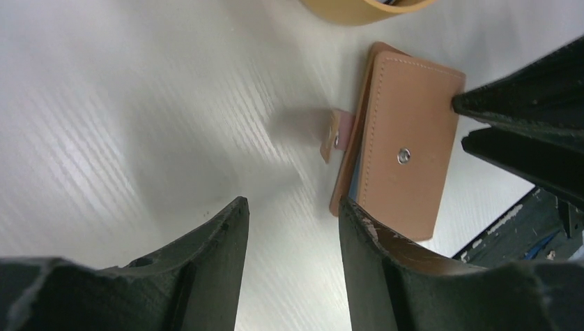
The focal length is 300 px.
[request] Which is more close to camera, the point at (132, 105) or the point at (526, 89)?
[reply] The point at (132, 105)
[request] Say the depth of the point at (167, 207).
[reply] Approx. 14.4 centimeters
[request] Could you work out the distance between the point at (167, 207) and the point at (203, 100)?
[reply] Approx. 5.3 centimeters
